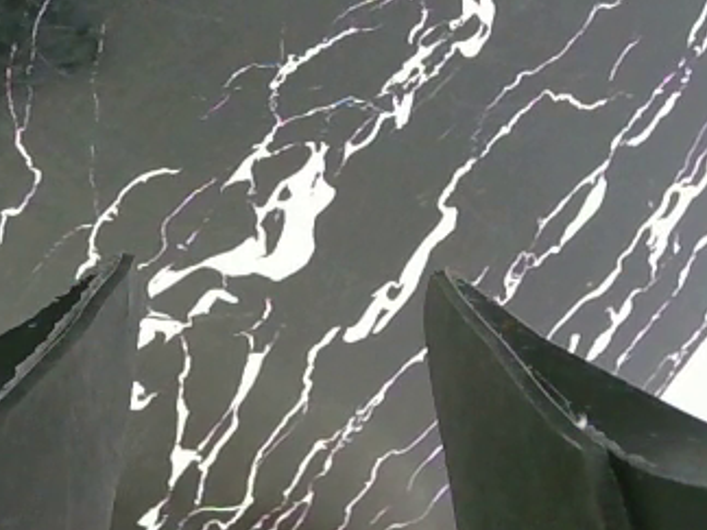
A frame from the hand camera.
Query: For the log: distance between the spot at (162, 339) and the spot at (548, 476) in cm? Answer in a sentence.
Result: A string stretched from the spot at (162, 339) to the spot at (548, 476) would measure 15.3 cm.
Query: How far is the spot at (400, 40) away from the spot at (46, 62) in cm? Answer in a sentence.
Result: The segment joining the spot at (400, 40) and the spot at (46, 62) has a length of 9.5 cm.
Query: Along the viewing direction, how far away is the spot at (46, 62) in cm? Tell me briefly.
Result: The depth at the spot at (46, 62) is 16.9 cm.
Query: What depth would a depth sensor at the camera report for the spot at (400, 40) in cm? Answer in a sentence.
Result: The camera is separated from the spot at (400, 40) by 22.3 cm.
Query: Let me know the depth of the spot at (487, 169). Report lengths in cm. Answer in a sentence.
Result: In camera coordinates, the spot at (487, 169) has a depth of 26.9 cm.
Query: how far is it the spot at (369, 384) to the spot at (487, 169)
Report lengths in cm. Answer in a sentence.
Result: The 3D distance between the spot at (369, 384) and the spot at (487, 169) comes to 7.9 cm.
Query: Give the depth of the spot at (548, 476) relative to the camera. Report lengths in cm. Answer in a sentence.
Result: Looking through the camera, the spot at (548, 476) is about 8.6 cm away.
